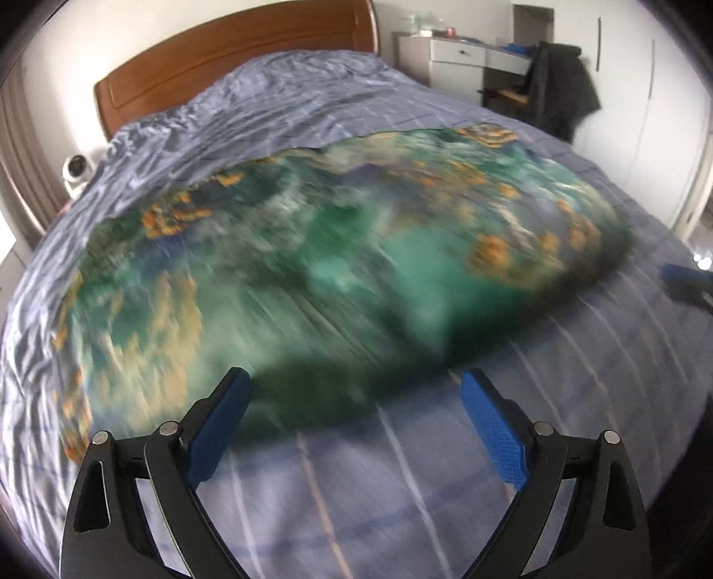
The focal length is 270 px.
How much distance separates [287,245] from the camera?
167mm

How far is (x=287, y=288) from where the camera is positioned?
0.147m

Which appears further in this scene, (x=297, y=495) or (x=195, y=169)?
(x=195, y=169)

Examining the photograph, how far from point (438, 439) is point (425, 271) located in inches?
3.74

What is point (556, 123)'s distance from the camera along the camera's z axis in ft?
4.063

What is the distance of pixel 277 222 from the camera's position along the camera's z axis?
18.4 cm

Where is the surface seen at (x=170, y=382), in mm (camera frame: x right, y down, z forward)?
(-107, 51, 127)

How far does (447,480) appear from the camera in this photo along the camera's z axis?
0.391ft

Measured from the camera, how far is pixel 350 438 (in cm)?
14.3

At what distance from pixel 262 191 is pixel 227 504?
0.786 ft

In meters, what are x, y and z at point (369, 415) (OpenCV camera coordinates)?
(0.009, 0.071, 0.151)

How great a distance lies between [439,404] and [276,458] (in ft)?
0.334

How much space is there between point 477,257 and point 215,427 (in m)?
0.150

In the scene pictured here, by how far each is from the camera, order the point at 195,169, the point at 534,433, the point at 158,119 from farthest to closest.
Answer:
the point at 158,119 → the point at 195,169 → the point at 534,433

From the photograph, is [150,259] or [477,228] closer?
[477,228]

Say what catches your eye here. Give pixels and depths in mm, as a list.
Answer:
- blue checked bed cover (445,490): 116 mm

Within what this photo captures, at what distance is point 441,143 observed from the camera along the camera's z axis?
267mm

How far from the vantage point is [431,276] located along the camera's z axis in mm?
143
